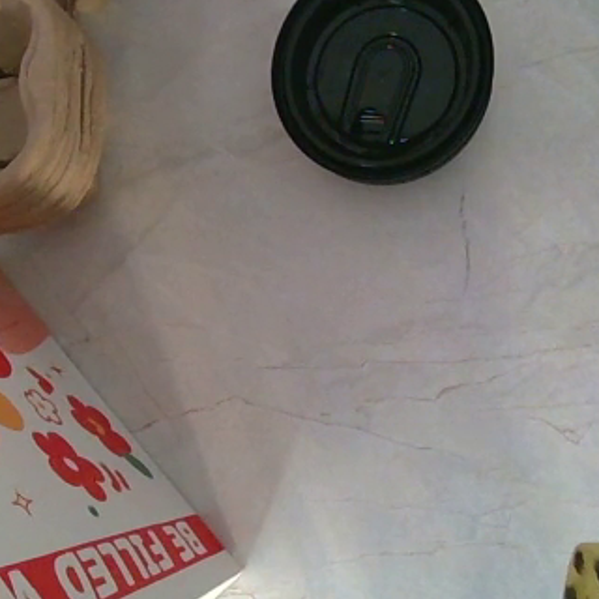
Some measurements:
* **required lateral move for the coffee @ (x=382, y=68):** right
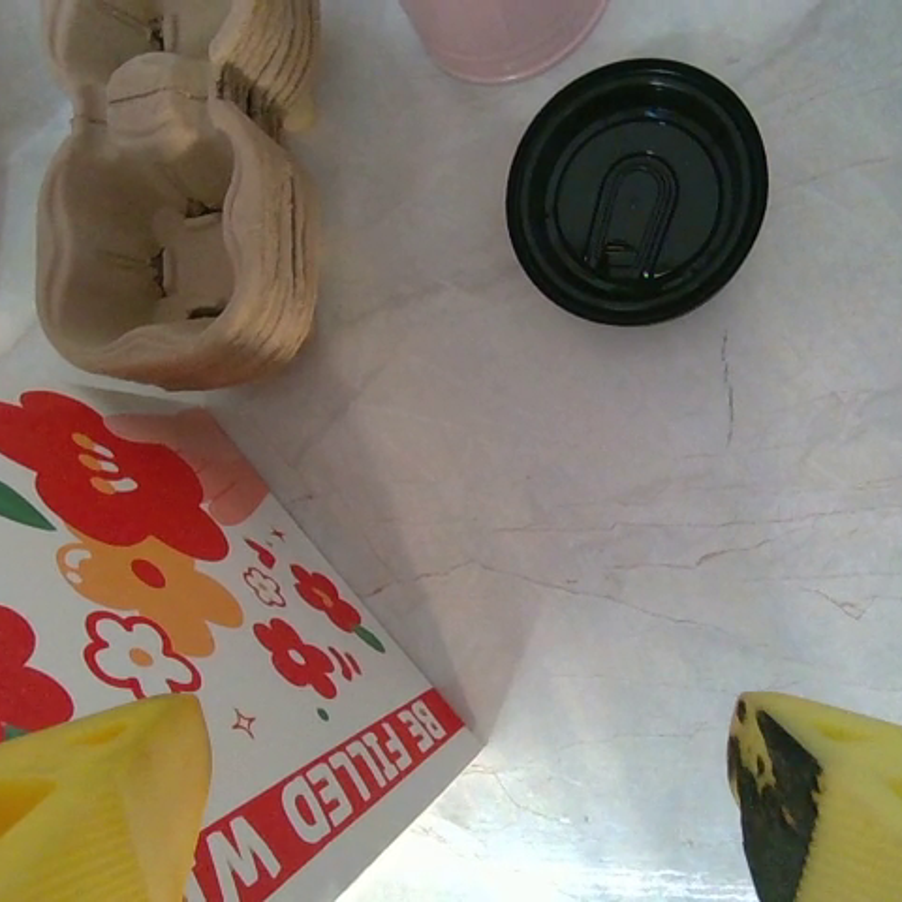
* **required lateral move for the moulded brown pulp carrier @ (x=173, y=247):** left
